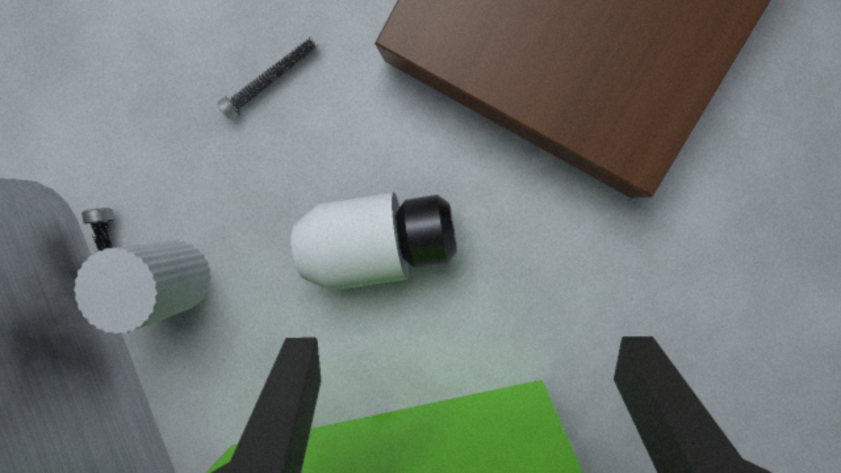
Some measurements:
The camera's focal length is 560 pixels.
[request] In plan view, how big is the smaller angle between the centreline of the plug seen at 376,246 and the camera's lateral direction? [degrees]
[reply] About 9°
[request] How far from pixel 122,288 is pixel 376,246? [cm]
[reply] About 6 cm
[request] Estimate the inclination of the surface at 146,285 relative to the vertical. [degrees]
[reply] About 89°
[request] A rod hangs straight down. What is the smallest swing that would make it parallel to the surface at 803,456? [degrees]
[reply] About 90°
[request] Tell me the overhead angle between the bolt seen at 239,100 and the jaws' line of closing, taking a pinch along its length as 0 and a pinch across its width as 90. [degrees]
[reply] About 36°
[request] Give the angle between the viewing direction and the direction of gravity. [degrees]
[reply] About 6°
